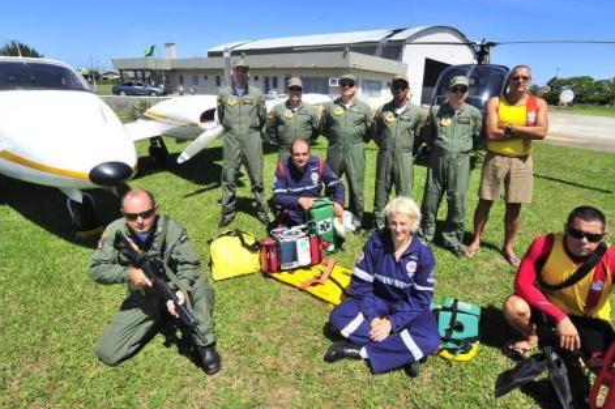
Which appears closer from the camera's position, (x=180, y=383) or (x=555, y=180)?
(x=180, y=383)

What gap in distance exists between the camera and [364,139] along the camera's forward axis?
4.96 metres

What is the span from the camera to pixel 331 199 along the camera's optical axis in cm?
484

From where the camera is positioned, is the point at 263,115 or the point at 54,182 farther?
the point at 263,115

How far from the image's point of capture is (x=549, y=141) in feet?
48.0

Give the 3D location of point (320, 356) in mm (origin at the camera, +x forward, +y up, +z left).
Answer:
(3106, -1288, -126)

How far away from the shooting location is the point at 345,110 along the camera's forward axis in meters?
4.77

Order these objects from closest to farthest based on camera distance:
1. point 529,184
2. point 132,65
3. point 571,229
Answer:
point 571,229
point 529,184
point 132,65

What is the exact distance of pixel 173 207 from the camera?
6.56 meters

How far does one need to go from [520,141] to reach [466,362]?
2.56 m

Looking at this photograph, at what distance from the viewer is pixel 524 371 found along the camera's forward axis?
2.44m

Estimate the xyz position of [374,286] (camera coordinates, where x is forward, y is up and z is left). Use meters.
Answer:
(3.16, -0.73, -0.60)

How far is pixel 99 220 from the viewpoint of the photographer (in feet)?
19.0

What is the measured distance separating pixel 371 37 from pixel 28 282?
31.7 m

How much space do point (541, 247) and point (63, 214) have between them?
6657 mm

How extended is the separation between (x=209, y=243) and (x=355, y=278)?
223 centimetres

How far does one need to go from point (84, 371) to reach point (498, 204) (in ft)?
22.0

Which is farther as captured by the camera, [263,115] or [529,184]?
[263,115]

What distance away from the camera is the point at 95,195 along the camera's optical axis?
279 inches

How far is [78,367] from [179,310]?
1062mm

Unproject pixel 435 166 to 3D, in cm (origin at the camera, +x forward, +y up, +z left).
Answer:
(434, 48, -163)

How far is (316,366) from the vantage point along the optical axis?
300cm

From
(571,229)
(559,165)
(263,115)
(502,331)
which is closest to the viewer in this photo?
(571,229)
